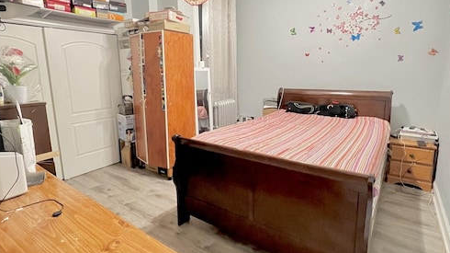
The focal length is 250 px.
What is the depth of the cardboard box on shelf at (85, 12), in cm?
273.8
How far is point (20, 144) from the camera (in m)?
1.19
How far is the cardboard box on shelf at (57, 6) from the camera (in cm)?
253.8
